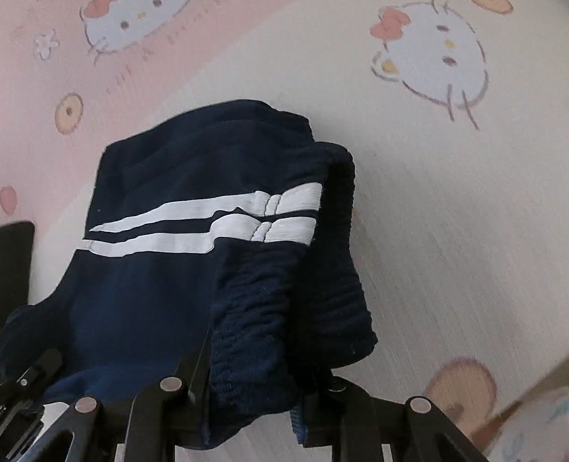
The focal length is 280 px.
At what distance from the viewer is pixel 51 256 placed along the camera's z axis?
276 millimetres

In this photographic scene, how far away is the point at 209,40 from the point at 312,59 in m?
0.149

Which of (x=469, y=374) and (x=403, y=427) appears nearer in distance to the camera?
(x=403, y=427)

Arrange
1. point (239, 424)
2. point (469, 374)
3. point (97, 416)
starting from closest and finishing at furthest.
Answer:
point (97, 416)
point (239, 424)
point (469, 374)

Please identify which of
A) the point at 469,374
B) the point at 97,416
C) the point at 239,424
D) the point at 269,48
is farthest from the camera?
the point at 269,48

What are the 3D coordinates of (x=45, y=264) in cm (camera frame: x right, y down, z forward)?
(-31.3, 3.8, 27.7)

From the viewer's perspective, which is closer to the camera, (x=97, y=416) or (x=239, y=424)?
(x=97, y=416)

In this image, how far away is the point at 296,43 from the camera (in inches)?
9.34

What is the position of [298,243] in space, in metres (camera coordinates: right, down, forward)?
(0.005, 0.004, 0.098)

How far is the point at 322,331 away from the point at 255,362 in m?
0.026

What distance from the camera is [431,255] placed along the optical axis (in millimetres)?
151

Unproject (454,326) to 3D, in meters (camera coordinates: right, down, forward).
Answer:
(0.098, 0.051, 0.134)

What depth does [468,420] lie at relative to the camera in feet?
0.372

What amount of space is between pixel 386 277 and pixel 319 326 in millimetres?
81

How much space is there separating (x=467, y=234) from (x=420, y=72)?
13.2 cm

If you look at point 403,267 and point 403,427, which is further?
point 403,267

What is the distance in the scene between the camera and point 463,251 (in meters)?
0.144

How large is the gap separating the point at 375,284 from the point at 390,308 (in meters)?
0.017

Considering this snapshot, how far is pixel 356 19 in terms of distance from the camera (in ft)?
0.733

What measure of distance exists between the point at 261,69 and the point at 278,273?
0.740 feet

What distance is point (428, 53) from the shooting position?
18.6cm

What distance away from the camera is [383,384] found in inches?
5.41

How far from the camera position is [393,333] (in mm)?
145
